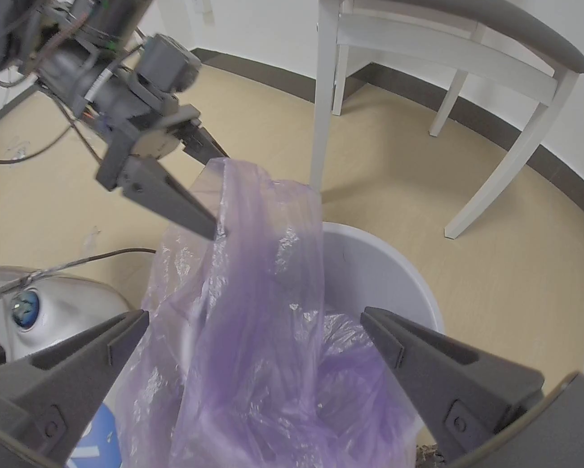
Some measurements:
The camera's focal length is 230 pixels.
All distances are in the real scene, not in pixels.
(1) Can you estimate how far the point at column 347, row 33 is from the point at column 72, row 47?
Solution: 28.7 cm.
(2) How far does the point at column 364, row 289 lie from the point of view of this shot?
Solution: 28.4 cm.
(3) Estimate how far from the lens the point at column 349, row 182 is.
Solution: 57.4 cm.
(4) So how far away from us is the point at column 347, row 33 in this picture?
Solution: 21.9 cm.
(5) Is distance camera to the point at column 404, row 166 smaller than 100 cm? True or false?
Solution: True.
(6) Distance, the point at column 71, row 174 to the point at column 349, row 182?
Solution: 93.6 cm.
(7) 31 cm: is the point at column 71, row 174 farther than that from the camera? True or false?
Solution: True.
